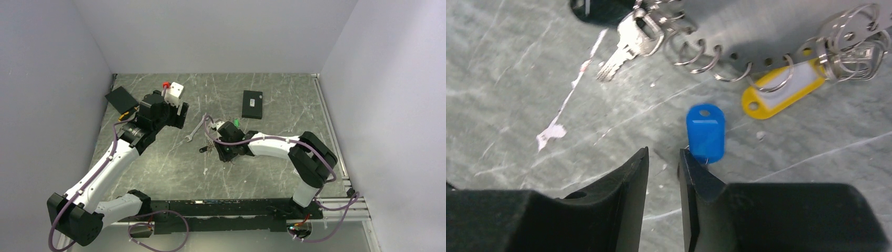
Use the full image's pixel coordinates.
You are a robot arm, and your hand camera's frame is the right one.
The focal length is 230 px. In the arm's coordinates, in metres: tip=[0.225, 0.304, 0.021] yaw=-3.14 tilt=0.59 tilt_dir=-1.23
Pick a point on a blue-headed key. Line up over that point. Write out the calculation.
Blue-headed key: at (704, 132)
Going straight down, the gripper lands at: (668, 147)
Gap right in the picture ~ 0.026 m
Gap up in the picture ~ 0.018 m
Picture right, in the arm's axes = (cos(yaw), sin(yaw)) = (cos(-3.14), sin(-3.14)) = (-1.000, -0.002)
Picture up, in the arm's axes = (-sin(yaw), cos(yaw)) = (0.002, -1.000)
Move = gap right * picture right + gap up * picture up = 0.026 * (-1.000, -0.002) + 0.018 * (0.002, -1.000) = (-0.026, -0.018) m
Target = tip + move = (0.225, 0.304) + (-0.026, -0.018) = (0.199, 0.286) m
Length of the move = sqrt((-0.026)**2 + (-0.018)**2) = 0.032 m
Already lined up (within 0.02 m)? 0.032 >= 0.02, so no
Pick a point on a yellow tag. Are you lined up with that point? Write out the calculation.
Yellow tag: at (782, 89)
Going straight down, the gripper lands at: (668, 147)
Gap right in the picture ~ 0.068 m
Gap up in the picture ~ 0.043 m
Picture right, in the arm's axes = (cos(yaw), sin(yaw)) = (cos(-3.14), sin(-3.14)) = (-1.000, -0.002)
Picture up, in the arm's axes = (-sin(yaw), cos(yaw)) = (0.002, -1.000)
Move = gap right * picture right + gap up * picture up = 0.068 * (-1.000, -0.002) + 0.043 * (0.002, -1.000) = (-0.068, -0.043) m
Target = tip + move = (0.225, 0.304) + (-0.068, -0.043) = (0.157, 0.261) m
Length of the move = sqrt((-0.068)**2 + (-0.043)**2) = 0.080 m
Lined up (within 0.02 m)? 0.080 >= 0.02, so no
